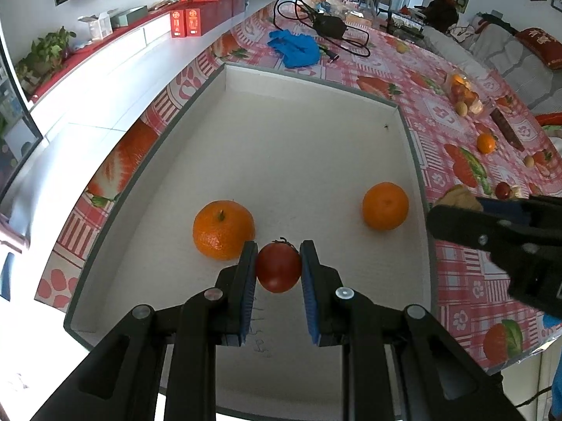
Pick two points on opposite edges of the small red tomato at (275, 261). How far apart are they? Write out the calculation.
Real size ≈ 2.5 cm
Edge pixels: (266, 244), (291, 289)
Size in pixels = √((291 − 266)² + (289 − 244)²) = 51 px
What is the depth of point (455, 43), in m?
1.415
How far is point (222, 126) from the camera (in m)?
0.225
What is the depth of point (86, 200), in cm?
12.9
